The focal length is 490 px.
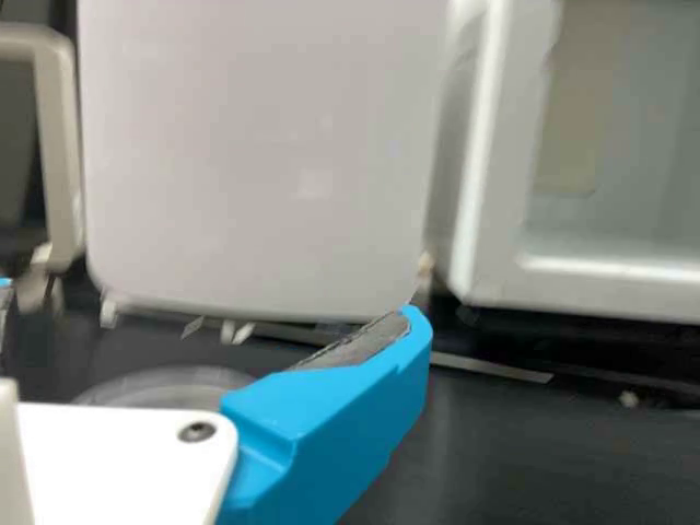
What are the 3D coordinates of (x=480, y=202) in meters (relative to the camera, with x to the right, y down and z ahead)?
(0.091, -0.040, 0.342)

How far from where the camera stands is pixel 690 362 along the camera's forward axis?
351 millimetres

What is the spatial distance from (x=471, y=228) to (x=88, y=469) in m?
0.318

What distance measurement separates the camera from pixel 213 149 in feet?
1.228

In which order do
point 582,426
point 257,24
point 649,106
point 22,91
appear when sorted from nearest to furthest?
point 582,426 → point 257,24 → point 22,91 → point 649,106

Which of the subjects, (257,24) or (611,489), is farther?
(257,24)

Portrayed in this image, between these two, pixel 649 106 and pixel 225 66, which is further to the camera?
pixel 649 106

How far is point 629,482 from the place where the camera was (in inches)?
9.09

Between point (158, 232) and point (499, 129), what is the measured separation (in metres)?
0.268

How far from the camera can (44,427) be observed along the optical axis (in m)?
0.064

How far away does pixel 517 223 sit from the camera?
1.129ft

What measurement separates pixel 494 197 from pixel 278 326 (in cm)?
20.0

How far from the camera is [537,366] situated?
14.66 inches

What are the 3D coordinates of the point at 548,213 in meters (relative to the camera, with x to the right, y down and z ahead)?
(0.243, -0.058, 0.605)

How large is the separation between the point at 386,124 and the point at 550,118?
0.309 meters

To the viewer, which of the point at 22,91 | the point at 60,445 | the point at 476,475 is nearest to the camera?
the point at 60,445

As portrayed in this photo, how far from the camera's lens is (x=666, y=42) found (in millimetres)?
543

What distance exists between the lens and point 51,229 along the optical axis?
0.491m

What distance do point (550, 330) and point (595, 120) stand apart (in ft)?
1.098

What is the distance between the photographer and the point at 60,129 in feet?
1.516

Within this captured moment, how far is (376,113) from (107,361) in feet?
0.805

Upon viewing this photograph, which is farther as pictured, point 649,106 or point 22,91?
point 649,106

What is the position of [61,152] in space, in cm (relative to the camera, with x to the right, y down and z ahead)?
(-27.1, -10.2, 46.7)
